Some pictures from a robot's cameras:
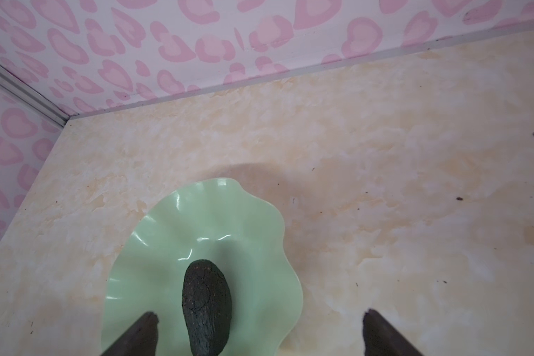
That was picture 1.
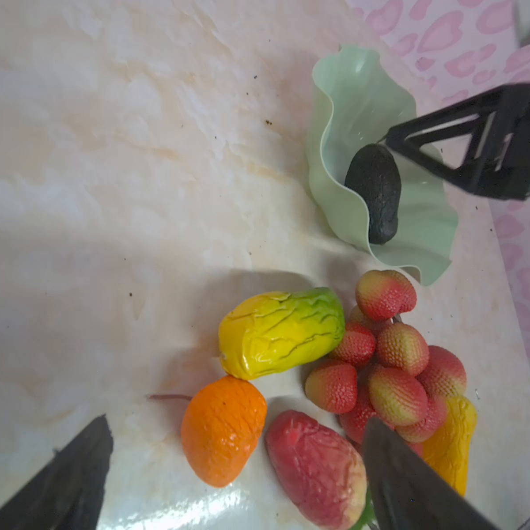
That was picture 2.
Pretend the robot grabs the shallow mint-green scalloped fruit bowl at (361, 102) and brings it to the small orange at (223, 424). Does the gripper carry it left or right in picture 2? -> left
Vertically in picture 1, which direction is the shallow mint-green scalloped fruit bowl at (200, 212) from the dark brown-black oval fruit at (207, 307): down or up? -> up
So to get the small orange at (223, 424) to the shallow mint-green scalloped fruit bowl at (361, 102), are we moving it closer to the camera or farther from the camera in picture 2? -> farther
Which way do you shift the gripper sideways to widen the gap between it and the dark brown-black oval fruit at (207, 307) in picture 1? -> right
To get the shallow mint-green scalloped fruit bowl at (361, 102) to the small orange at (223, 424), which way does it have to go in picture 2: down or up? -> down
